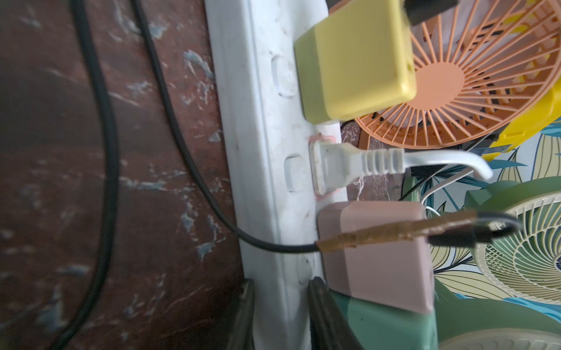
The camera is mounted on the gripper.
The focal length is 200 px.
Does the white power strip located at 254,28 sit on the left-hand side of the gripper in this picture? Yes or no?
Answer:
Yes.
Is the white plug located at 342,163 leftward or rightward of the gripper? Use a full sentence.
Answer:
To reach the white plug located at 342,163, the hand has to go right.
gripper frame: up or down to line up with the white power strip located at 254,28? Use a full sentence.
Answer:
To aim directly at the white power strip located at 254,28, the end effector must shift, in its own frame, up.
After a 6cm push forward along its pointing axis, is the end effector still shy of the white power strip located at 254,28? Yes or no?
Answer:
No.
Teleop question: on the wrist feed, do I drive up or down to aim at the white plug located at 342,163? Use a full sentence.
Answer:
In the camera picture, the jaws need to travel toward the white plug located at 342,163 by going up.
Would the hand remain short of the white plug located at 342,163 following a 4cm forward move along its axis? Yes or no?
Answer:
No.
